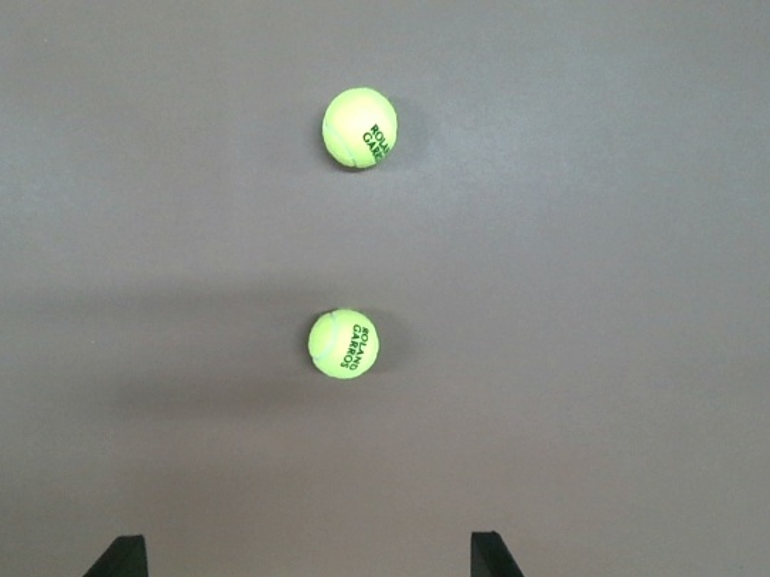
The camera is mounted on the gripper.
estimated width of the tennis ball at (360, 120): 6.6 cm
